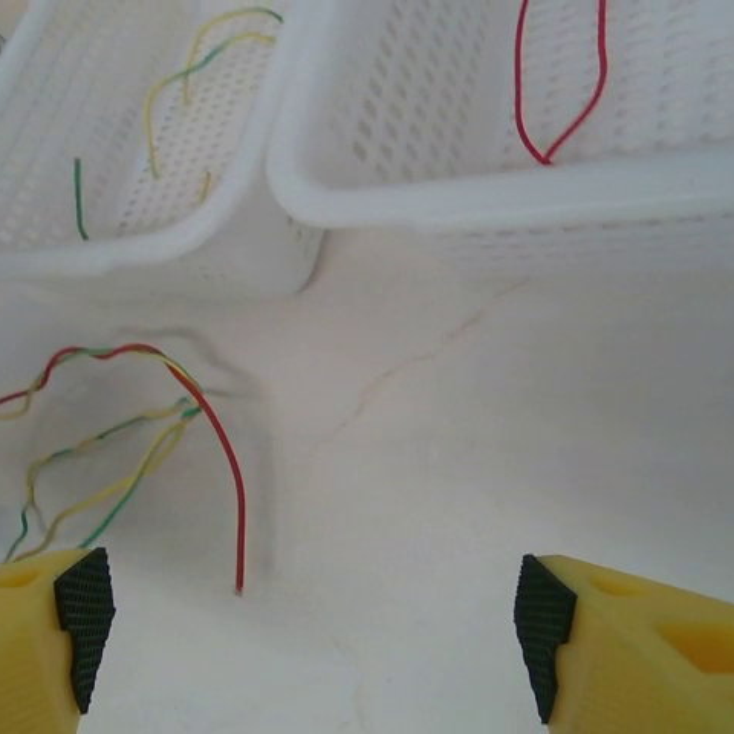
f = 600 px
Straight-line range from the fingertips to the white basket at 395,130: 20 centimeters.
